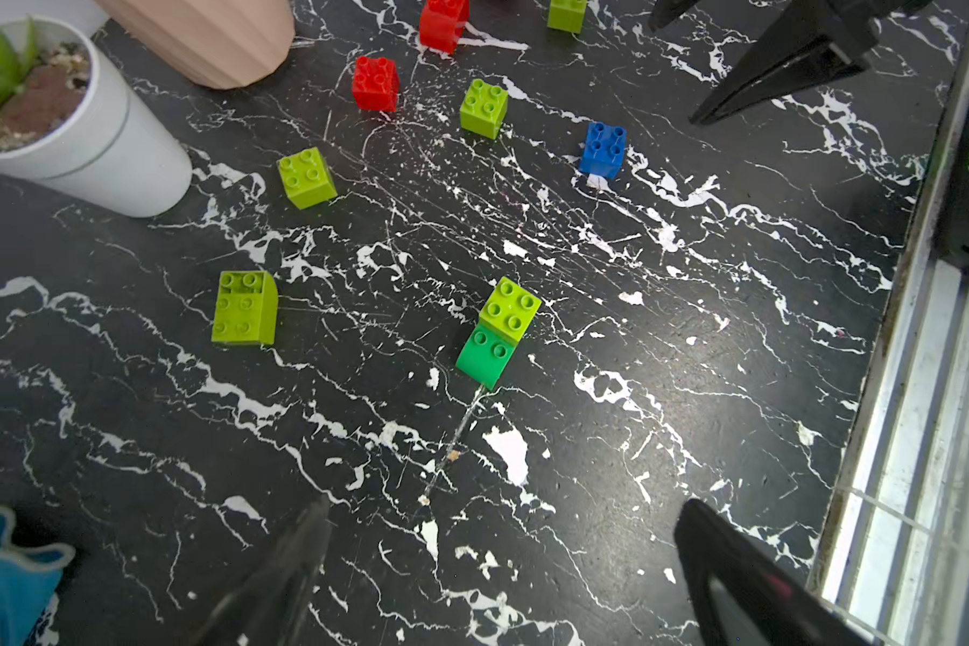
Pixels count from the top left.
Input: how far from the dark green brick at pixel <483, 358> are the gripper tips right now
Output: 16.0 cm
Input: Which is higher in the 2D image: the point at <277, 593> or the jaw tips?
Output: the jaw tips
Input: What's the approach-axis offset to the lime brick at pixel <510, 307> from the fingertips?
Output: 15.5 cm
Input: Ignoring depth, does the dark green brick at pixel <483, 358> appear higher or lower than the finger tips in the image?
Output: higher
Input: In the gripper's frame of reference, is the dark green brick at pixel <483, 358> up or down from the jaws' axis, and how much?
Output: down: 5.1 cm
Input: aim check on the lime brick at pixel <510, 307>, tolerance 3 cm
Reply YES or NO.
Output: YES
